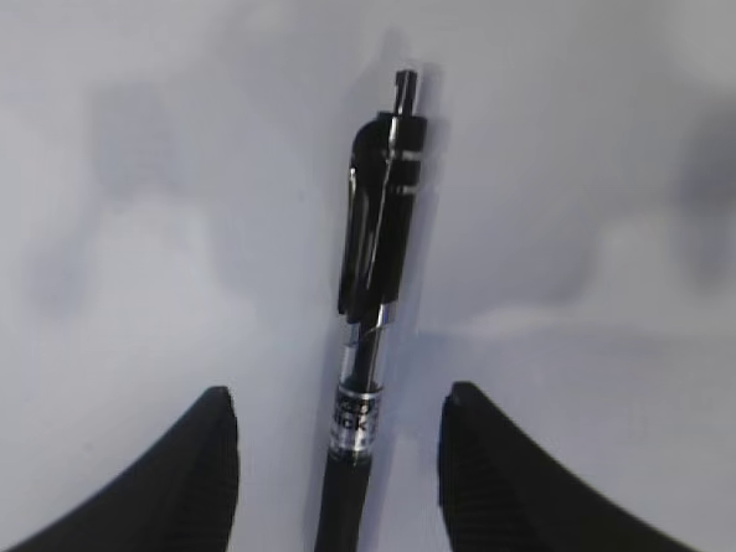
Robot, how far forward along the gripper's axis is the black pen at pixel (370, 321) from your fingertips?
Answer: 2.6 cm
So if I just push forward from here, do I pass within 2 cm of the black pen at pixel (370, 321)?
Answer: yes
